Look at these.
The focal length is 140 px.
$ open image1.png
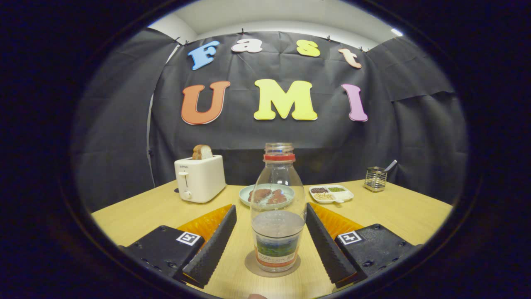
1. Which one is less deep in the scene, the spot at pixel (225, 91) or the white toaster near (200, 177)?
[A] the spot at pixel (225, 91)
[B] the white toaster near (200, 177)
B
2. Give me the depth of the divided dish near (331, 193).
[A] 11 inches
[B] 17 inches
B
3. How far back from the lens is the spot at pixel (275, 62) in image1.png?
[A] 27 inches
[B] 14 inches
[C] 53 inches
A
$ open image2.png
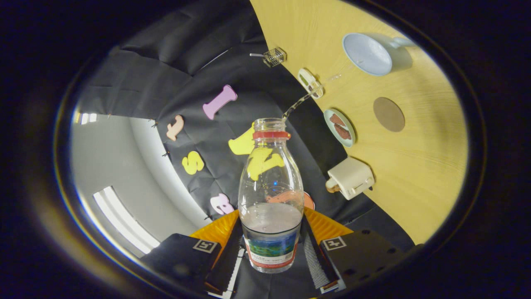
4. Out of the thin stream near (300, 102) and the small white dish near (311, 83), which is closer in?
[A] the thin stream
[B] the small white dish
B
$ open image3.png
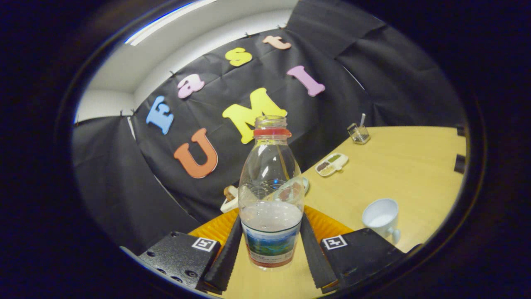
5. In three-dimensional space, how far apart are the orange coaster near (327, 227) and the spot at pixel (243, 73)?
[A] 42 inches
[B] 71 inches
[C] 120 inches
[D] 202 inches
A
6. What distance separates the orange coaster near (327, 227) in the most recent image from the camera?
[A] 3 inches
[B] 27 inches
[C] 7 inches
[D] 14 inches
A
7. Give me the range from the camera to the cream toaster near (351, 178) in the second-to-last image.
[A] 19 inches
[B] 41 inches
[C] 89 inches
A
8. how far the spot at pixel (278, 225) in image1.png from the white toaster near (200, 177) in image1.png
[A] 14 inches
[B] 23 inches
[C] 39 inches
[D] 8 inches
A
